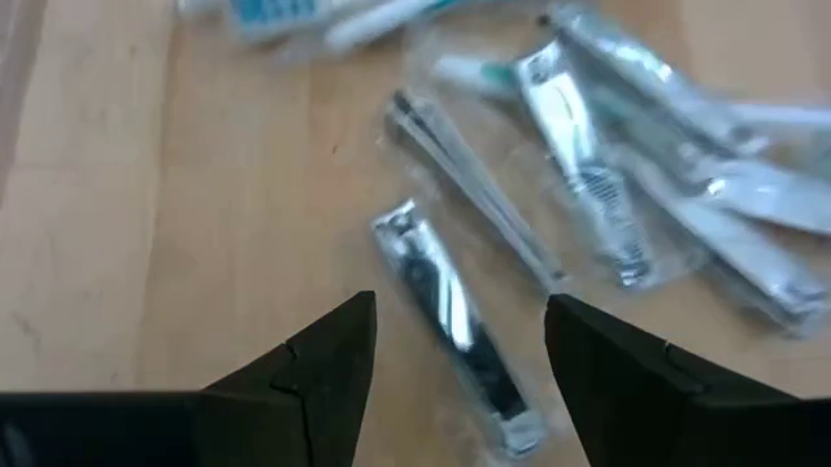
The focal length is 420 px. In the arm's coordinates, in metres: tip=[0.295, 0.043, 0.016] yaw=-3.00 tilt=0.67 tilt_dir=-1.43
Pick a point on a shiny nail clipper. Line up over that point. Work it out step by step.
Shiny nail clipper: at (455, 326)
Where the gripper would land: (455, 311)
Offset right in the image ≈ -0.001 m
Offset up in the image ≈ -0.004 m
Image right, in the arm's axes = (cos(yaw), sin(yaw)) = (cos(-3.00), sin(-3.00)) = (-0.990, -0.141)
Image up, in the arm's axes = (-sin(yaw), cos(yaw)) = (0.141, -0.990)
Move = offset right × image right + offset up × image up = -0.001 × (-0.990, -0.141) + (-0.004) × (0.141, -0.990) = (0.000, 0.004) m
Goal = tip + move = (0.295, 0.043) + (0.000, 0.004) = (0.295, 0.047) m
Length of the move = √(0.000² + 0.004²) = 0.004 m
Lined up already (within 0.02 m)? 0.004 < 0.02, so yes
